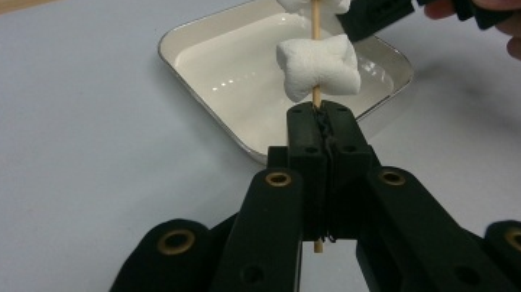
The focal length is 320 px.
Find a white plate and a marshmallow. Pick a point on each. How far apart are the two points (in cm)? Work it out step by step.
White plate: pixel (217, 49), depth: about 25.7 cm
Marshmallow: pixel (317, 62), depth: about 12.0 cm
Difference across the image: about 7.7 cm
Depth difference = 25.7 - 12.0 = 13.7 cm
Total distance = sqrt(difference across the image^2 + depth difference^2) = sqrt(7.7^2 + 13.7^2) = 15.7 cm
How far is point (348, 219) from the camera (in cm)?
8.2
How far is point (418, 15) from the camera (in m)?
0.322
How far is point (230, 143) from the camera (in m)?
0.200
